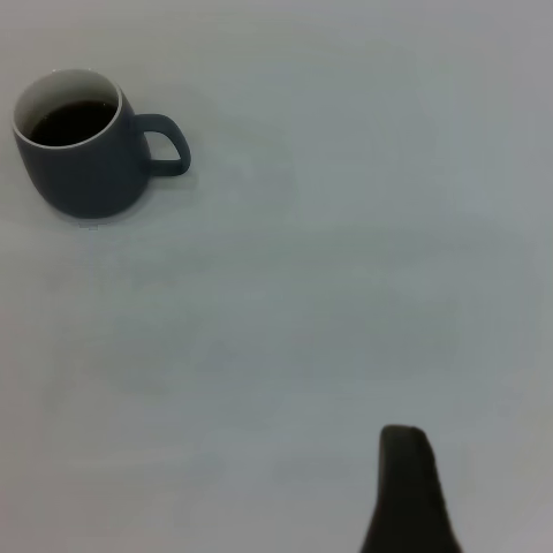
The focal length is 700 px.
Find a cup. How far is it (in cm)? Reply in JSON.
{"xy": [78, 173], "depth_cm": 52.8}
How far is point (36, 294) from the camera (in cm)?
54.0
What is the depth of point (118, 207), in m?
0.57
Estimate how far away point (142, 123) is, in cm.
56.4
